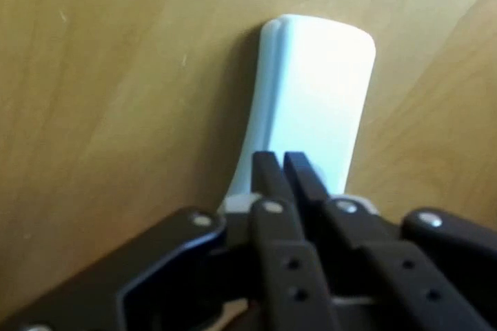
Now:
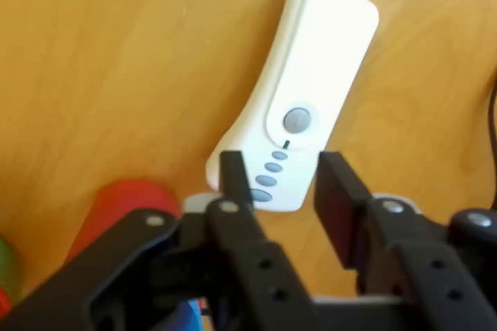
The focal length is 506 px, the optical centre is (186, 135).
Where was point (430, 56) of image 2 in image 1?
[472, 107]
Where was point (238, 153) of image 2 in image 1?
moved
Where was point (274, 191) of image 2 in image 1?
hidden
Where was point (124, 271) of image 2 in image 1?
on the gripper
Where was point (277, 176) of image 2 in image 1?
hidden
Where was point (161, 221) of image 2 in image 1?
on the gripper
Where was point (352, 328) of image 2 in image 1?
on the gripper
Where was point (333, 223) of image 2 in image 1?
on the gripper
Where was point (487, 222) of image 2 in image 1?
on the gripper
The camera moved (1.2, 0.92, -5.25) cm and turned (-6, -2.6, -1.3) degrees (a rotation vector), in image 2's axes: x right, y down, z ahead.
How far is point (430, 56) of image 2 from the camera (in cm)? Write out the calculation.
In image 1: (472, 107)
Lens distortion: small
Corrected for the turn = (472, 107) rotated by (6, 2.6, 1.3) degrees = (508, 59)
Shift in x = 508 - 430 = 78 px
Pixels from centre = 508 - 186 = 322 px
Depth = (focal length * move right - pixels from centre * move ahead) / shift = (506 * 1.2 - 322 * (-5.25)) / 78 = (607.2 - (-1690.5)) / 78 = 2297.7 / 78 = 29.5 cm
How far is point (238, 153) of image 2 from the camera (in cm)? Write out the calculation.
In image 1: it moved, so can't triangulate
Depth: about 16.3 cm
